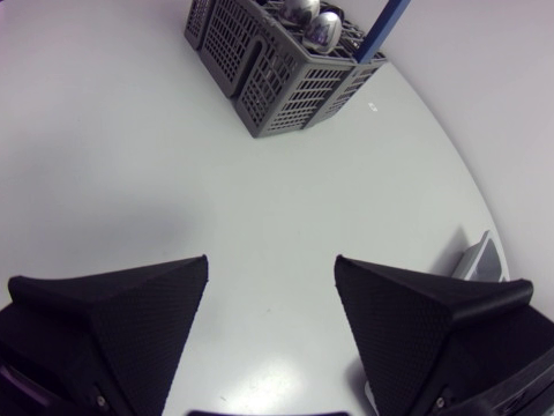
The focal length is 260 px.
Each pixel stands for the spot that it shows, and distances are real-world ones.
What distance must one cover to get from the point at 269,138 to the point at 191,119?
8.9cm

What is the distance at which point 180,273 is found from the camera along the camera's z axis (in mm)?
86

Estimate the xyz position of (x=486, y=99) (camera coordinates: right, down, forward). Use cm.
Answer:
(49.9, -24.7, 43.5)

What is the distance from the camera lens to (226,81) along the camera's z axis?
0.890ft

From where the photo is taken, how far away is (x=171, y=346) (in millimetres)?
80

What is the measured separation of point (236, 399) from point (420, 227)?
0.326 m

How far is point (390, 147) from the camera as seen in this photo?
0.389m

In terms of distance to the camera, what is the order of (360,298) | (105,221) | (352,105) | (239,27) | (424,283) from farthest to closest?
(352,105), (239,27), (105,221), (360,298), (424,283)

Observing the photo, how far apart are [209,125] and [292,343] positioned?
0.750 ft

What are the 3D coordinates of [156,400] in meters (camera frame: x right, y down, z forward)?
(-0.041, 0.067, 0.065)

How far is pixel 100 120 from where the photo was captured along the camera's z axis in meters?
0.209

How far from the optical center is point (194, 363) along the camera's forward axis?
0.172 m

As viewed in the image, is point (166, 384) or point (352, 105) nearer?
point (166, 384)

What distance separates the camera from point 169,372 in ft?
0.254

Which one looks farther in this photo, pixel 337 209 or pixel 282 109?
pixel 337 209

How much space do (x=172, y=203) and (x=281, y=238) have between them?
0.104 m

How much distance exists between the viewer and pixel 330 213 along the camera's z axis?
283 mm

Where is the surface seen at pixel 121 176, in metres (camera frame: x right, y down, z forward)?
(-0.137, -0.027, 0.202)

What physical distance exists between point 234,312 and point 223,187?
0.369ft

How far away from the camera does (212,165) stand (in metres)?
0.244

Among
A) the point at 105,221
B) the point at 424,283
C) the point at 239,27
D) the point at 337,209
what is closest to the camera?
the point at 424,283

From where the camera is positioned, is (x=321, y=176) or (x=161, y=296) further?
(x=321, y=176)

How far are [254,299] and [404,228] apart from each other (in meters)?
0.230
